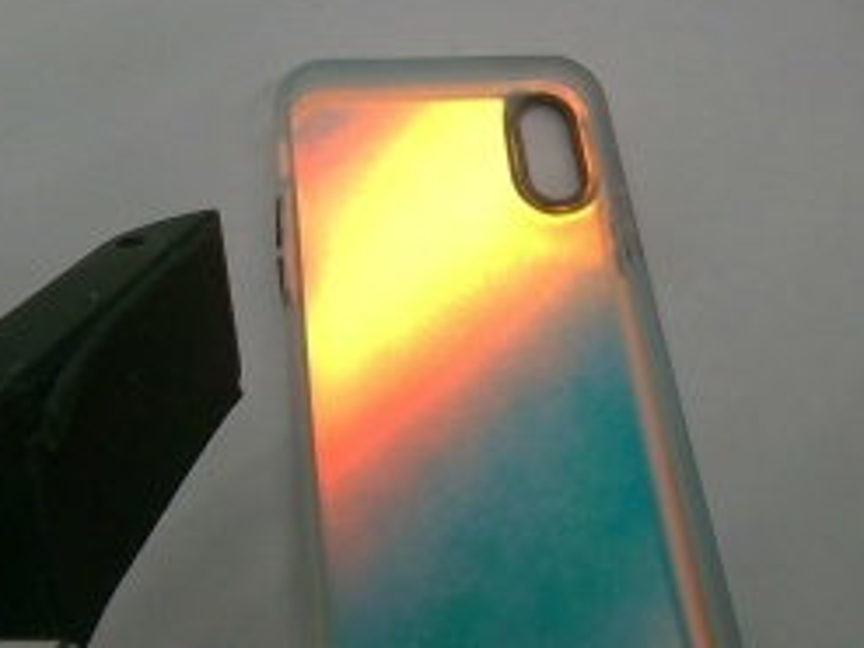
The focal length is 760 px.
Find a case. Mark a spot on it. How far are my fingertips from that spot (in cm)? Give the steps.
Where the fingertips would meet: pixel (589, 241), depth ~ 11.2 cm
Case: pixel (480, 387), depth ~ 15.4 cm
Forward = object depth - fingertip depth = 15.4 - 11.2 = 4.2 cm
Right of the fingertips ~ -1.8 cm
Down from the fingertips ~ 3.0 cm
Total distance = sqrt(forward**2 + right**2 + down**2) = sqrt(4.2**2 + (-1.8)**2 + 3.0**2) = 5.5 cm
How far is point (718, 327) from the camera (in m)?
0.172
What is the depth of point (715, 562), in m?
0.150
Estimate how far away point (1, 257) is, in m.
0.143
